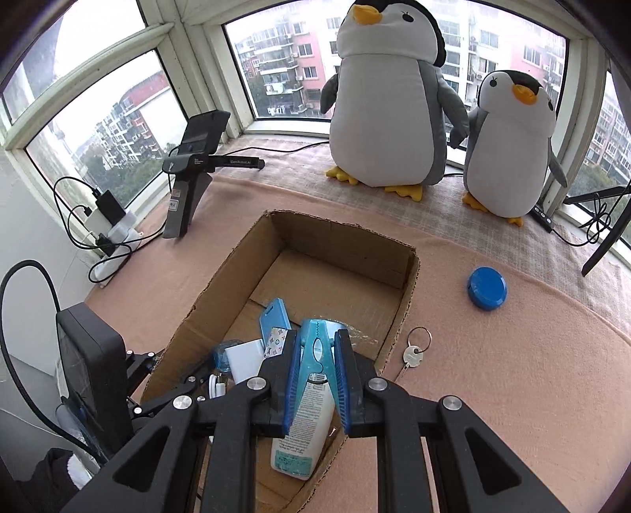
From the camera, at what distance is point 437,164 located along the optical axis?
279 millimetres

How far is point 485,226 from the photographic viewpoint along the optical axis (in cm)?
27.3

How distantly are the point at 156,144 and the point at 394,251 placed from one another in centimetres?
59.0

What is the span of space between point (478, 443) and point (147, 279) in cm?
43.2

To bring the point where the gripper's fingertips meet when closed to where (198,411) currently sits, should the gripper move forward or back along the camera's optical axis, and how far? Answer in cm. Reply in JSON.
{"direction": "back", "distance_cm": 6.2}

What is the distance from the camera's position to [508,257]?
244mm

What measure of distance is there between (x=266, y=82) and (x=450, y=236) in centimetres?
50.4

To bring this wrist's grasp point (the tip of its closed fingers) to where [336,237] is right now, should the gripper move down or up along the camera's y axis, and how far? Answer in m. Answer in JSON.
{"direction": "up", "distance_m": 0.074}

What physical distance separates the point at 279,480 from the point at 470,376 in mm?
205

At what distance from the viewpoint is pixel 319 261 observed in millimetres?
280

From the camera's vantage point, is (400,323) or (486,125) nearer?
(400,323)

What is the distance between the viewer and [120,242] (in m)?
0.363

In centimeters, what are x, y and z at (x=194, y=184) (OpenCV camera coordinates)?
(-19.7, -15.0, 35.1)

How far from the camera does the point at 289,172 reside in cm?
40.0

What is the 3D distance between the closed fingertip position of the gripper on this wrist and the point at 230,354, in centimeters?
11.1

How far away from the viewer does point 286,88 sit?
425 mm

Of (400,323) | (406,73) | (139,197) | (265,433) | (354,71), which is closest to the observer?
(265,433)

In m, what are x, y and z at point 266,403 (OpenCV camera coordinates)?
(-0.016, 0.043, 0.074)

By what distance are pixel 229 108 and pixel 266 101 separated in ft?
0.293

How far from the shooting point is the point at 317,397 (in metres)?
0.177

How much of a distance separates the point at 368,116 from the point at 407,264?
0.194m

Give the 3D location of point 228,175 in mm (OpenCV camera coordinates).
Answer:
(-169, -196, 436)

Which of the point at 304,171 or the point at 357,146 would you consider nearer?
the point at 357,146

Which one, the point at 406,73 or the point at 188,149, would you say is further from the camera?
the point at 188,149

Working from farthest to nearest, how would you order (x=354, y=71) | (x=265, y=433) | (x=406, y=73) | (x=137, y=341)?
(x=137, y=341)
(x=354, y=71)
(x=406, y=73)
(x=265, y=433)

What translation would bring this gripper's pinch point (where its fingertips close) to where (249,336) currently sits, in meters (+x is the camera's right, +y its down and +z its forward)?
(-0.071, 0.028, 0.122)

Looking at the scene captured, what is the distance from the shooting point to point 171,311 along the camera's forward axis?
0.292 metres
